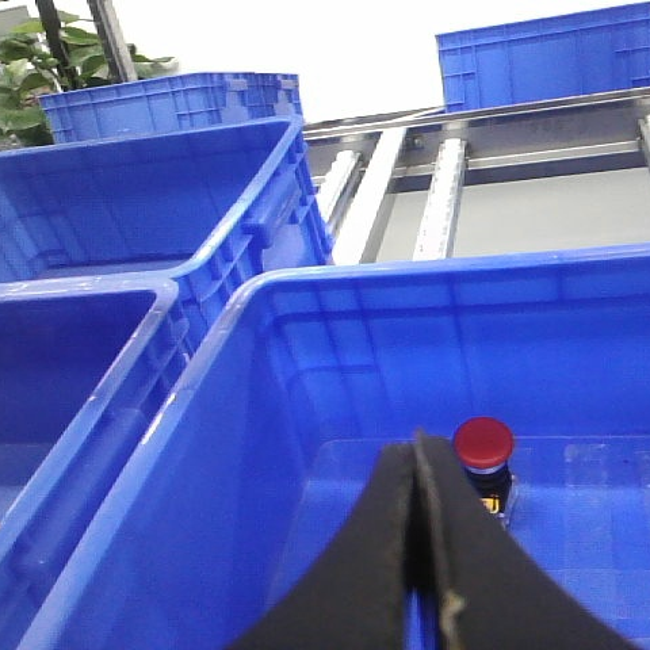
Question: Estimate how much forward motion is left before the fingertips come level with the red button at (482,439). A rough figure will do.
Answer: Around 26 centimeters to go.

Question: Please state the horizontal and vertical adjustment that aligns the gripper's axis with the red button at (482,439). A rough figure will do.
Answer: The gripper should go 5 centimeters right and 15 centimeters down.

